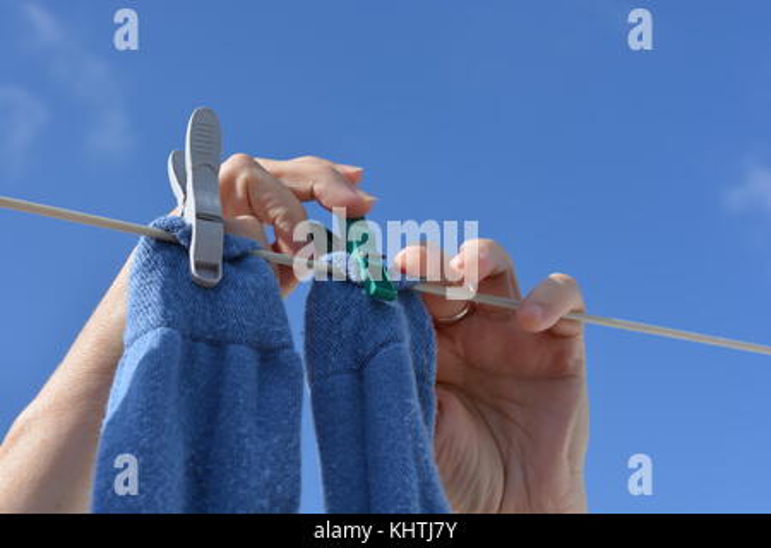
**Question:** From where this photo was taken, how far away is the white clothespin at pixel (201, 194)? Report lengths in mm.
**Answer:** Roughly 679 mm from the viewpoint.

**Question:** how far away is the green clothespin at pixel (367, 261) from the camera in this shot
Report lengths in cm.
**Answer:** Close to 70.3 cm.

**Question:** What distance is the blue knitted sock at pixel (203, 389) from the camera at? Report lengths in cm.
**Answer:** The camera is 62.5 cm from the blue knitted sock at pixel (203, 389).

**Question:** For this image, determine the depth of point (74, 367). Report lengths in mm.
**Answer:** Close to 739 mm.

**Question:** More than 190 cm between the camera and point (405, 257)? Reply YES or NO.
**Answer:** NO

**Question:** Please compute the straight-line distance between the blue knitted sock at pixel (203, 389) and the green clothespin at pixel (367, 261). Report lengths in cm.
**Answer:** Best guess: 11.7 cm.

